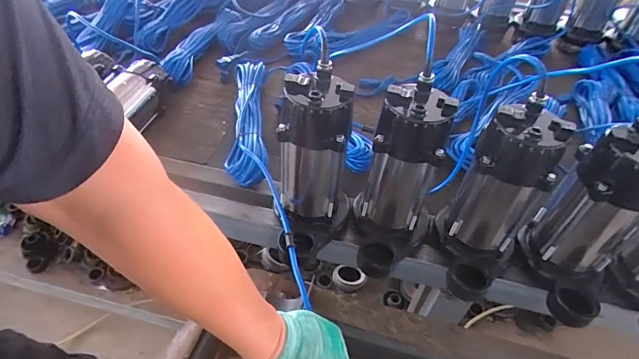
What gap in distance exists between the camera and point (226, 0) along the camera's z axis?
41.08 inches

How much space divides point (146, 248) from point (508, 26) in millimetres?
1163

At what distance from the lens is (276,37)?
3.121 ft

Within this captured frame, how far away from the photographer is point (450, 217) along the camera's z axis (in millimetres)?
586

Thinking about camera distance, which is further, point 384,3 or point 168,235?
point 384,3

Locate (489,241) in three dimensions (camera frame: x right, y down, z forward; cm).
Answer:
(24.3, 8.8, 55.9)

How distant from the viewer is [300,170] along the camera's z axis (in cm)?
52.9

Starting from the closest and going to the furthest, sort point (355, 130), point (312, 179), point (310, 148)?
point (310, 148), point (312, 179), point (355, 130)

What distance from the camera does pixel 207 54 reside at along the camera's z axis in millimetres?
896

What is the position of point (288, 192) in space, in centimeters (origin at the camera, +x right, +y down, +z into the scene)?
(-4.6, 1.8, 57.4)

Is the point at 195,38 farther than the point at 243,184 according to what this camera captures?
Yes

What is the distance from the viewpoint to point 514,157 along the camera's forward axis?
17.48 inches

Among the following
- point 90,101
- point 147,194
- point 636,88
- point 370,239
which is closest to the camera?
point 90,101

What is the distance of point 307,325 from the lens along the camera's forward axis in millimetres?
438

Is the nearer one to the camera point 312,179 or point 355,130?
point 312,179

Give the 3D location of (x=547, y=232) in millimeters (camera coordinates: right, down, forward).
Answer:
(326, 76, 559)

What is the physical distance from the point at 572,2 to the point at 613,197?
2.624 feet

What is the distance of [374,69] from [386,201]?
1.848 ft

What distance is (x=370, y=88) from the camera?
0.908 metres

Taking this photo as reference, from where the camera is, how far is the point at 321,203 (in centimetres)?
56.4

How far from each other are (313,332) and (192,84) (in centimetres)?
63.5

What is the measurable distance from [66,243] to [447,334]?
1381 mm

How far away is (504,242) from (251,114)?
482 millimetres
